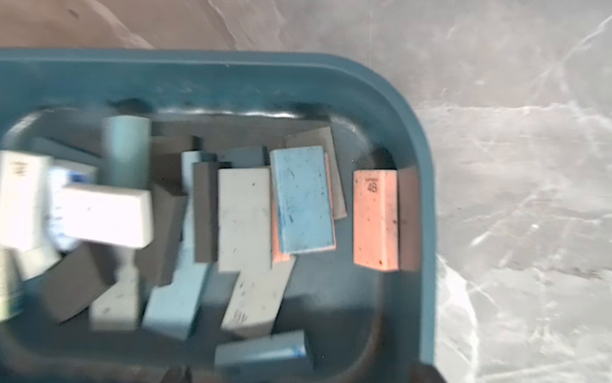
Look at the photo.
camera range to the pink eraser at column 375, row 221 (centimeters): 23.8
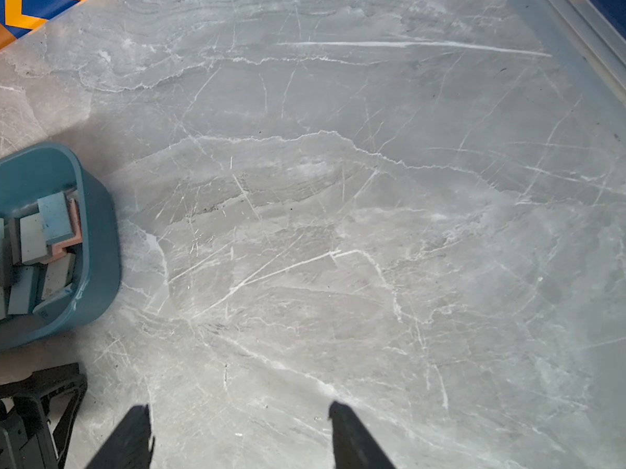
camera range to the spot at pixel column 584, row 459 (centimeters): 26.7
